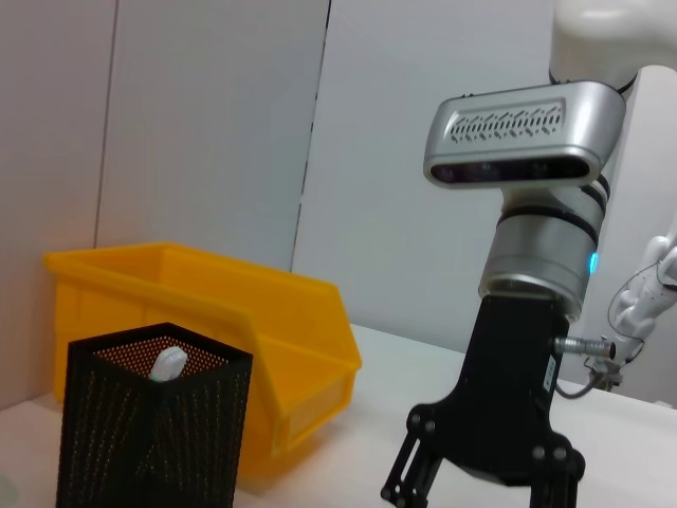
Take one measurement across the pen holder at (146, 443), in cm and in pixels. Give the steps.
True size ≈ 9.6 cm
Edges: (64, 412), (242, 425)
Size in the image = √((242 - 64)² + (425 - 412)²) = 178 px
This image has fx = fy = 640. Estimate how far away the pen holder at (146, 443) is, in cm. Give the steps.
Depth = focal length × true size / size in the image = 640 × 9.6 / 178 = 34.5 cm
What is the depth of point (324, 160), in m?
0.92
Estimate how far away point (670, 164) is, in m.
2.35
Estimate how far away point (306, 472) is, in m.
0.47
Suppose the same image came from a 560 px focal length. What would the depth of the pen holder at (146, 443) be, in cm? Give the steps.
Depth = focal length × true size / size in the image = 560 × 9.6 / 178 = 30.2 cm
